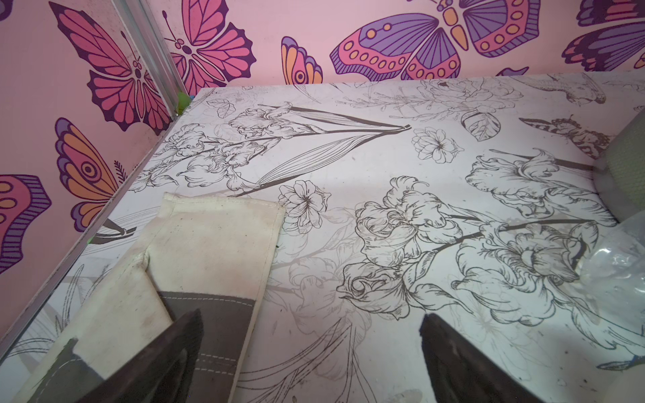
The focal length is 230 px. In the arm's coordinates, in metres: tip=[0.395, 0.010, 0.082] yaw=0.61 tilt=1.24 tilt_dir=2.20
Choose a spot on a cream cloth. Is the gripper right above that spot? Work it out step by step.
Cream cloth: pixel (209, 244)
Spot straight below the gripper: (318, 361)
Offset right in the image ~ -0.093 m
Offset up in the image ~ 0.081 m
Image right, in the arm's axes = (cos(yaw), sin(yaw)) = (cos(0.61), sin(0.61)) = (0.820, 0.573)
Image up, in the arm's axes = (-sin(yaw), cos(yaw)) = (-0.573, 0.820)
Move = offset right * image right + offset up * image up = -0.093 * (0.820, 0.573) + 0.081 * (-0.573, 0.820) = (-0.123, 0.013) m
Target = tip + move = (0.395, 0.010) + (-0.123, 0.013) = (0.272, 0.023) m
Distance to move = sqrt((-0.123)**2 + 0.013**2) = 0.124 m
Lined up (within 0.02 m)? 0.124 >= 0.02, so no
